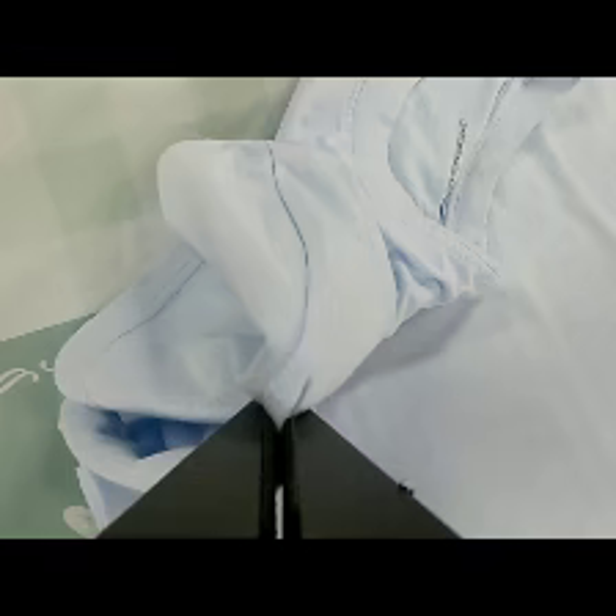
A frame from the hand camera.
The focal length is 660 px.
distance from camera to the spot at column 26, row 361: 30.9 cm
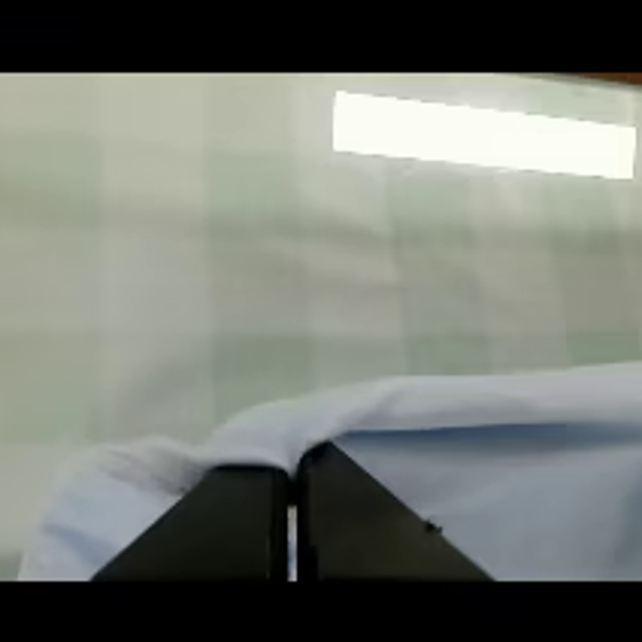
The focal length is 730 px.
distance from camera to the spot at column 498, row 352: 30.6 cm
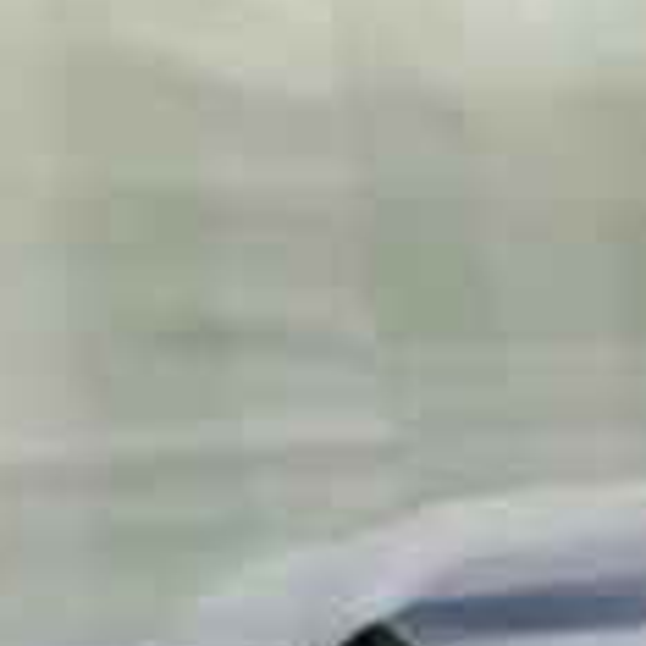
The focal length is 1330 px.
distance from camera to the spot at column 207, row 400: 31.4 cm
